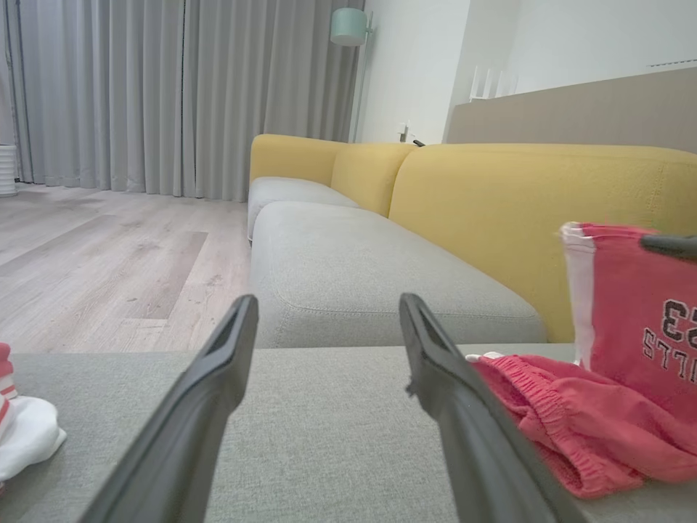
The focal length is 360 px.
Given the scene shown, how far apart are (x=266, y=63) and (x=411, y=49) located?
153.6 centimetres

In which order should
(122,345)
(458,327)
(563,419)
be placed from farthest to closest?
(122,345), (458,327), (563,419)

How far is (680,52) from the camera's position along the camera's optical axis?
111.8cm

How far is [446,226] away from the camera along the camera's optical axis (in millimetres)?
1204

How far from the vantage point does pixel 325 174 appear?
110.61 inches

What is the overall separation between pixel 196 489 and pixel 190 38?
3.805 meters

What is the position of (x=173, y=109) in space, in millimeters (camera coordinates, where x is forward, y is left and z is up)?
(3130, 1561, 1364)

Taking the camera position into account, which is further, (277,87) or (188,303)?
(277,87)

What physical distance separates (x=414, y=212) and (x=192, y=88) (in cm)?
271.7

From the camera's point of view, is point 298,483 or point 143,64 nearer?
point 298,483

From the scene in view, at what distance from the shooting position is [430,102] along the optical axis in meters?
2.038

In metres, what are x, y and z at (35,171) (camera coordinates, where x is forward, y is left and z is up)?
(2.906, 2.735, 0.798)

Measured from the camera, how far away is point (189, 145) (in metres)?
3.245

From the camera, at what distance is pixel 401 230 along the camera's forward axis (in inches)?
48.87

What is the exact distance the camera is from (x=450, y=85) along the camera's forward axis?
1858 mm

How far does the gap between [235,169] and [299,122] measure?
76.8 centimetres

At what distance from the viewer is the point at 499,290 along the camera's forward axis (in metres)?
0.780

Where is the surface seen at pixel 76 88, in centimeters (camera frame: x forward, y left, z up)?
(286.8, 229.9, 146.9)

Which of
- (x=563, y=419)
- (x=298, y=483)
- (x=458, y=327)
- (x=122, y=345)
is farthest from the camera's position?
(x=122, y=345)

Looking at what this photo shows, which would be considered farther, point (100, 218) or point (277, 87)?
point (277, 87)

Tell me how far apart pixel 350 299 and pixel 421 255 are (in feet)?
1.169

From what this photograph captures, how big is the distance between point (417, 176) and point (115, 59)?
299.1 centimetres

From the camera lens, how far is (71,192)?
9.334 ft
